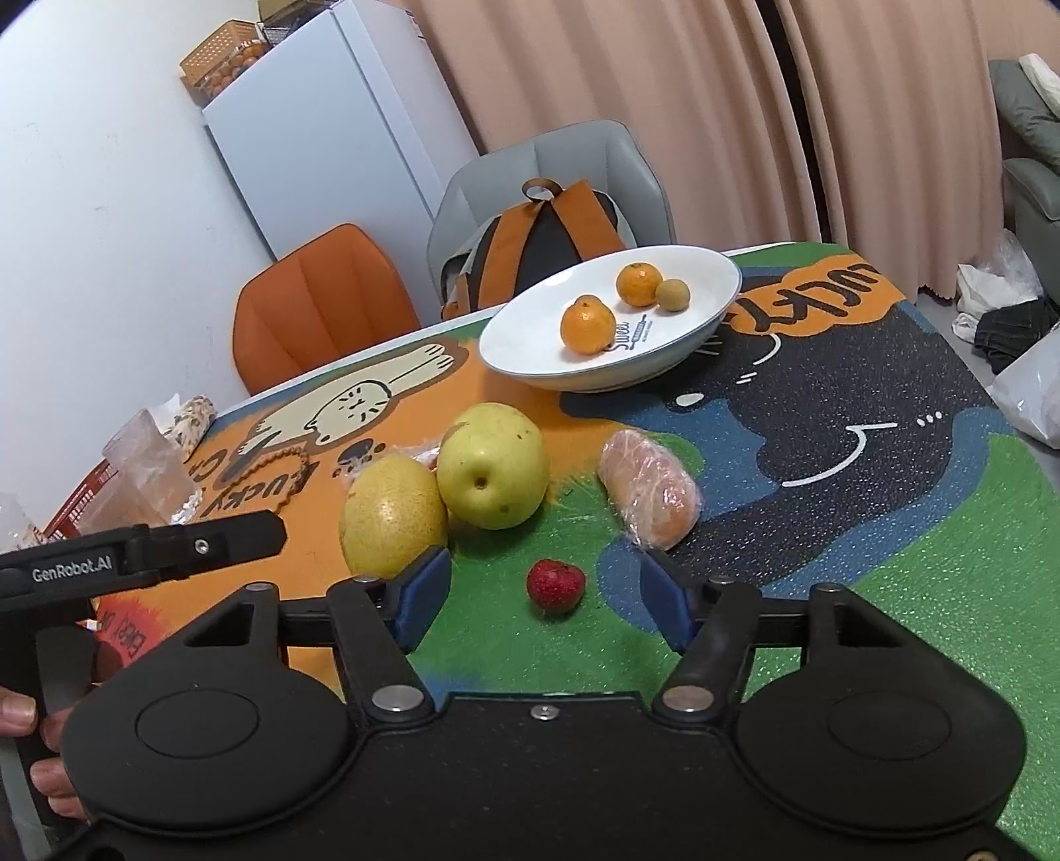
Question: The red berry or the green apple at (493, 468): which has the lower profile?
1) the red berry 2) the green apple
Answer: 1

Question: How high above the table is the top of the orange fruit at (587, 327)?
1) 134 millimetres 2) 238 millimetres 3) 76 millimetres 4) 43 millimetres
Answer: 4

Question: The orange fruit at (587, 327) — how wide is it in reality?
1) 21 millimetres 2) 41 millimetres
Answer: 2

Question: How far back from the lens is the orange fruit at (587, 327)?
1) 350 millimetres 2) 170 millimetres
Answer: 1

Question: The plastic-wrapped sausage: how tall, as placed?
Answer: 24 millimetres

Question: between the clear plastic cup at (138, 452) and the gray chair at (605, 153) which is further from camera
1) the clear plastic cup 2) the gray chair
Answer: 2

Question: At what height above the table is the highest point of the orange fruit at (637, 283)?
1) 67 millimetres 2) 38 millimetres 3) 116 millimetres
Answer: 2

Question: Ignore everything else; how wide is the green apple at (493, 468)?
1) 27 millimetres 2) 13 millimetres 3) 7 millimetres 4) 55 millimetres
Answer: 4

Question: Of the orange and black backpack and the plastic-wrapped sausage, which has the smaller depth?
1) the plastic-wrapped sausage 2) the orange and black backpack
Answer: 1

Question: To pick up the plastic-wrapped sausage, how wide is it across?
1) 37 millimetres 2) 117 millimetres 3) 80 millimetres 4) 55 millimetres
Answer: 1

